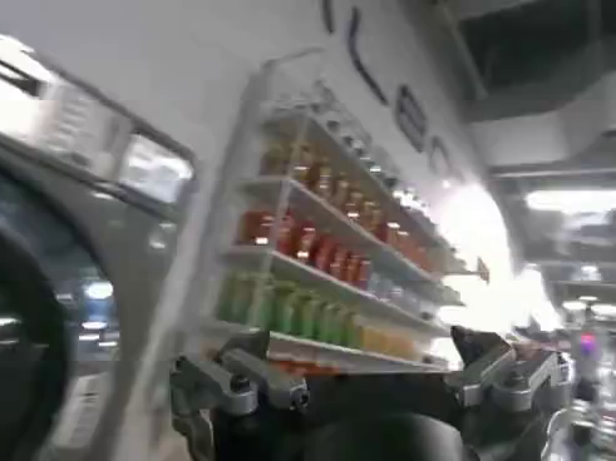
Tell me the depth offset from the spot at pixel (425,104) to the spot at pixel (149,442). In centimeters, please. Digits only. -206
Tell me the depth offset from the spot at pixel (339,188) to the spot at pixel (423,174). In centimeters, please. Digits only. 151
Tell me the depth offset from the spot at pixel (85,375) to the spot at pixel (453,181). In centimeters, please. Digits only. 359
